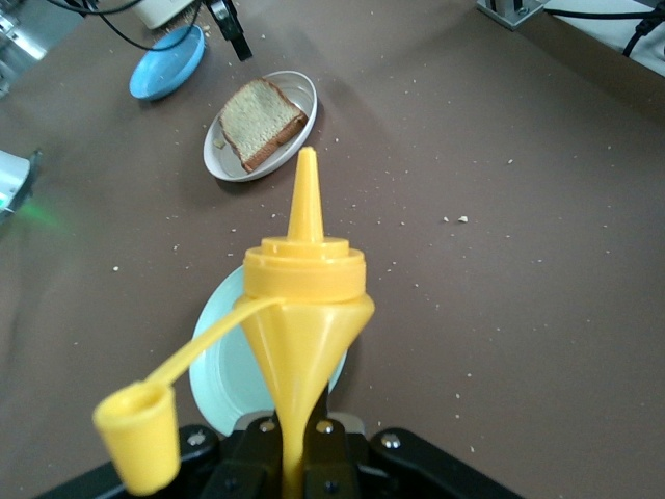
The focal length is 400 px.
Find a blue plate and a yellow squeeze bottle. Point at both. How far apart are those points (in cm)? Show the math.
Blue plate: pixel (160, 72), depth: about 85.5 cm
Yellow squeeze bottle: pixel (298, 337), depth: about 11.7 cm
Difference in the image plane: about 54.7 cm
Depth difference = 85.5 - 11.7 = 73.8 cm
Distance = sqrt(difference in the image plane^2 + depth difference^2) = sqrt(54.7^2 + 73.8^2) = 91.9 cm
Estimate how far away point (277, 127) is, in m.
0.567
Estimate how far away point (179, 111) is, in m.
0.765
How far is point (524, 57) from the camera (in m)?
0.459
